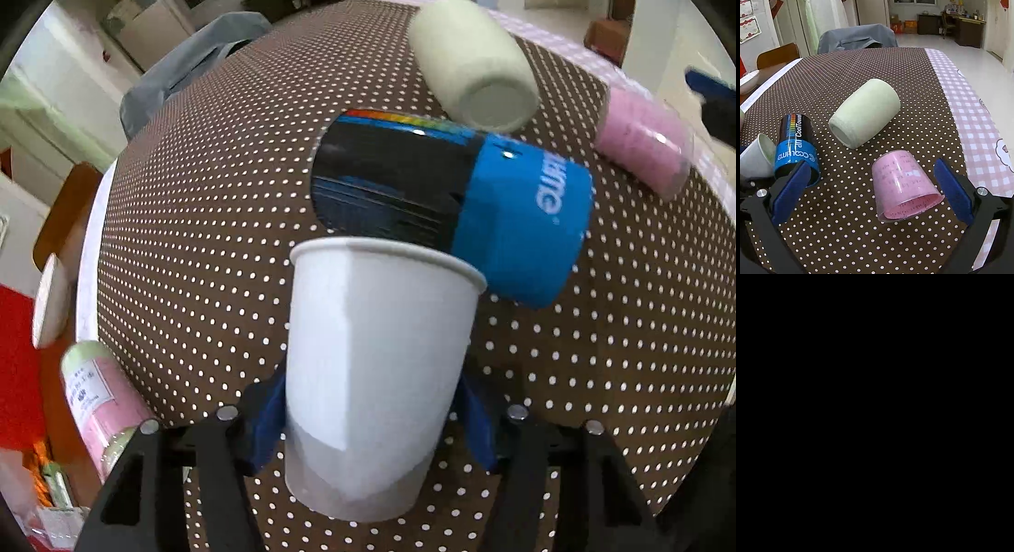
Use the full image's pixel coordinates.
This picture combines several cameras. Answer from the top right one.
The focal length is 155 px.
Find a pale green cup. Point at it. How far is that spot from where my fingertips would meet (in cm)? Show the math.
Where the fingertips would meet: at (872, 159), depth: about 12.9 cm
Pale green cup: at (865, 119), depth: about 21.6 cm
Ahead = object depth - fingertip depth = 21.6 - 12.9 = 8.7 cm
Right of the fingertips: about -1.0 cm
Down from the fingertips: about -3.2 cm
Straight-line distance = sqrt(ahead^2 + right^2 + down^2) = sqrt(8.7^2 + (-1.0)^2 + (-3.2)^2) = 9.3 cm
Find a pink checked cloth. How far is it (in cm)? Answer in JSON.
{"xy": [971, 117], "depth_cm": 26.2}
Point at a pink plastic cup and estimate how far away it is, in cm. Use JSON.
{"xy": [903, 185], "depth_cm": 13.5}
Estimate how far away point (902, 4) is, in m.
3.687
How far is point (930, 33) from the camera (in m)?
3.799
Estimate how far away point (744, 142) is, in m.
0.280
